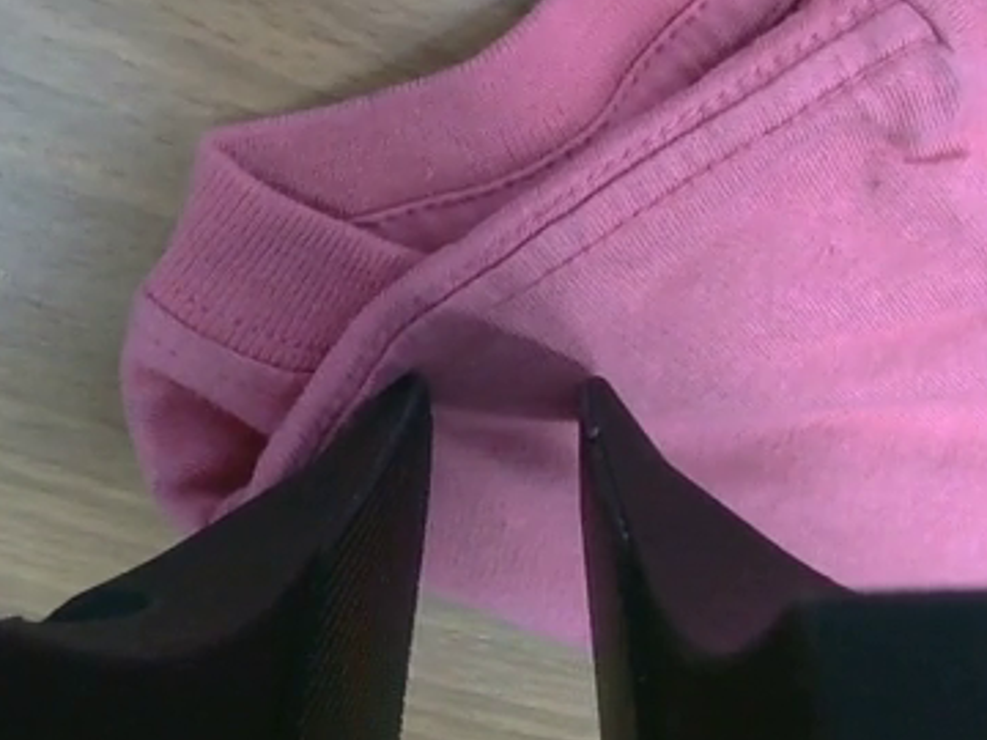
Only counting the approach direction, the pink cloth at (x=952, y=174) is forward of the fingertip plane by 2.5 cm.
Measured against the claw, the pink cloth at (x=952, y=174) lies right.
